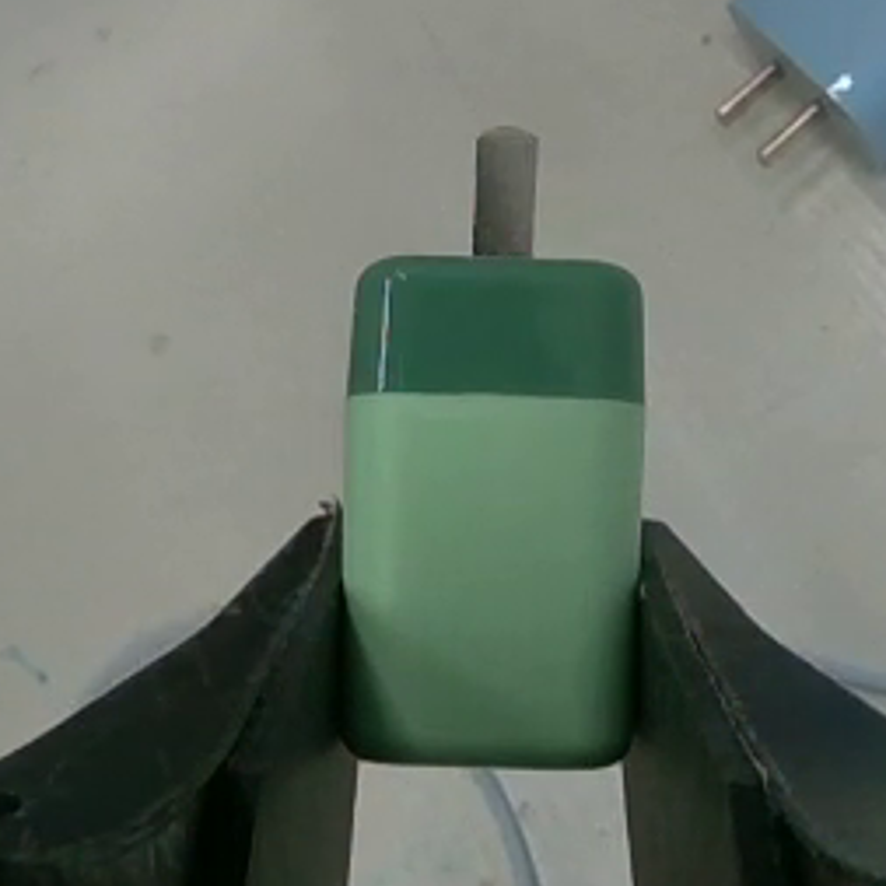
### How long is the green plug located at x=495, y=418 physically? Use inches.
Looks like 1.7in.

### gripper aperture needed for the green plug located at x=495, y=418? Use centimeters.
Just about 2.6cm.

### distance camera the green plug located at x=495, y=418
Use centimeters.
The camera is 12.2cm from the green plug located at x=495, y=418.

